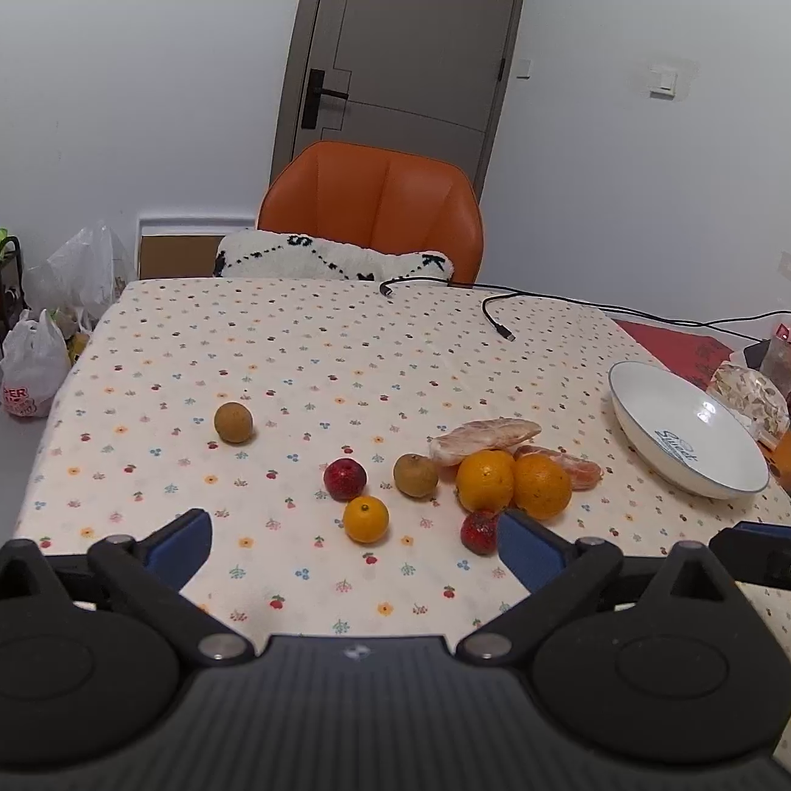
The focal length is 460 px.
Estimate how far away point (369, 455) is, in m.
0.30
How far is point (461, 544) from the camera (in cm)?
25.1
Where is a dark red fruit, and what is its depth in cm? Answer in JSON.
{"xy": [480, 522], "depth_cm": 24.3}
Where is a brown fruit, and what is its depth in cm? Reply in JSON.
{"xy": [233, 421], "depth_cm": 28.0}
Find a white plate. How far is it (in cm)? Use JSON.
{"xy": [686, 435], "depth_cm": 39.2}
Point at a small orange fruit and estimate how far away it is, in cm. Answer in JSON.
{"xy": [544, 490], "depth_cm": 25.6}
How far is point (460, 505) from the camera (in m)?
0.28
